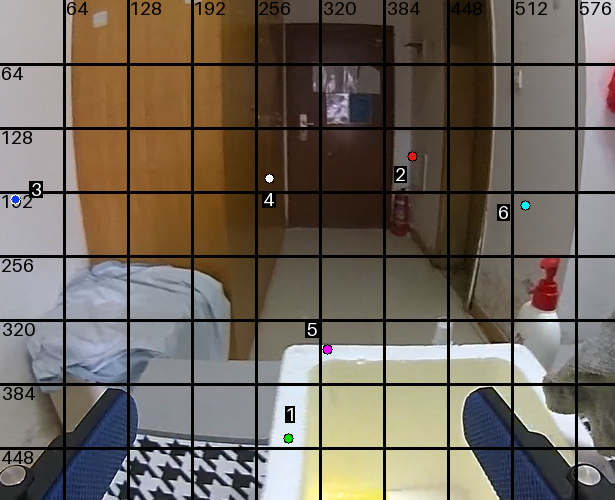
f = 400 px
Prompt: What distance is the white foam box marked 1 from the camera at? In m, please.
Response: 0.18 meters.

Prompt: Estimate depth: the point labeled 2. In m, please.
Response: 3.64 meters.

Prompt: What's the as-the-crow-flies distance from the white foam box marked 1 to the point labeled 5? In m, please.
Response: 0.09 meters.

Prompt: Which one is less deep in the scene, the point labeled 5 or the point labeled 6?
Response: The point labeled 5.

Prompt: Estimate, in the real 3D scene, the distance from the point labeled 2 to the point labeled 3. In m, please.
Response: 3.36 meters.

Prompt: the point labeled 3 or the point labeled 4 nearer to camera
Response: The point labeled 3.

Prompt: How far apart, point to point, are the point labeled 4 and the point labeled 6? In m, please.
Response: 1.58 meters.

